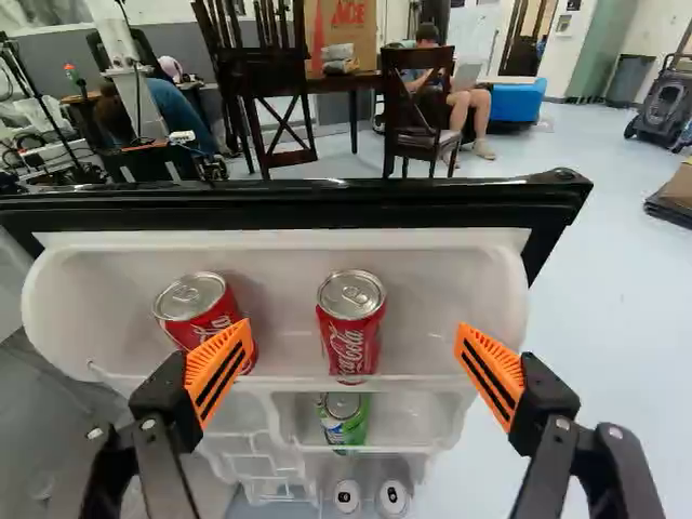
For this image, determine the depth of the surface at (x=359, y=170). Answer in a sentence.
Answer: From the lens, the surface at (x=359, y=170) is about 2.5 m away.
From the surface at (x=359, y=170), how far is the surface at (x=404, y=301)? Reply in plain English.
Answer: Straight-line distance, the surface at (x=359, y=170) to the surface at (x=404, y=301): 2.4 m.
Please determine how far apart the surface at (x=613, y=327) and the surface at (x=597, y=103) are. Answer in a sentence.
Answer: In the real scene, the surface at (x=613, y=327) and the surface at (x=597, y=103) are separated by 7.1 m, point to point.
Depth reading at the surface at (x=263, y=498)? Answer in a sentence.
Answer: The distance between the lens and the surface at (x=263, y=498) is 0.6 m.
depth from camera for the surface at (x=84, y=54)
Answer in a sentence.
Answer: Relative to the camera, the surface at (x=84, y=54) sits at a depth of 2.1 m.
For this image, is the surface at (x=613, y=327) less than 0.4 m away from the camera? Write 1 for yes and 0 for no.
Answer: 0
Estimate depth: the surface at (x=184, y=37). Answer in a sentence.
Answer: The surface at (x=184, y=37) has a depth from the camera of 2.3 m.
Can you measure the surface at (x=84, y=54) to the surface at (x=263, y=498)? Answer in a sentence.
Answer: Between the surface at (x=84, y=54) and the surface at (x=263, y=498), the distance is 3.6 m.
